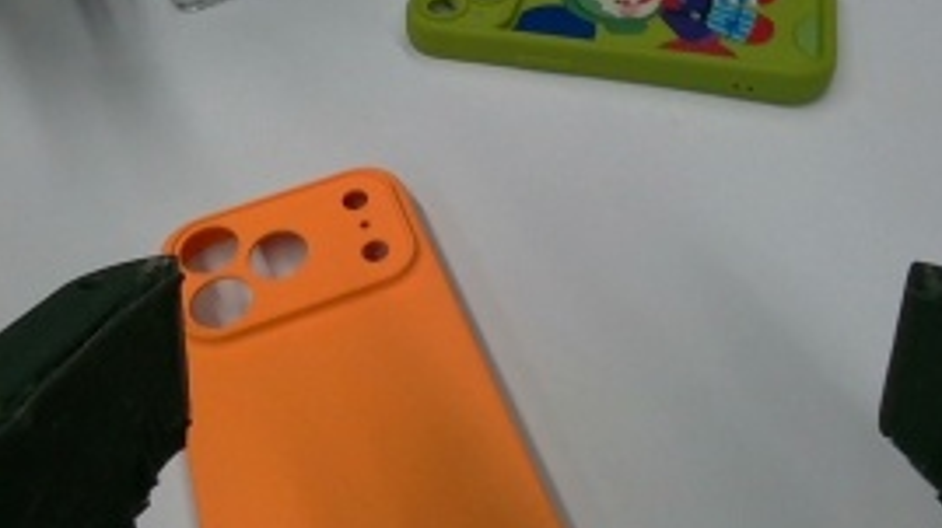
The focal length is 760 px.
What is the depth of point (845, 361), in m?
0.20
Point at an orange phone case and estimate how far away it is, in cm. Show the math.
Location: (372, 414)
Edge pixels: (190, 455), (508, 402)
Apparent span = sqrt((508 - 190)^2 + (455 - 402)^2) = 322 px
Actual span ≈ 7.7 cm
Depth = focal length * actual span / apparent span = 760 * 7.7 / 322 = 18.2 cm
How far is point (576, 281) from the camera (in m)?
0.22
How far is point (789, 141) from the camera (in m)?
0.24
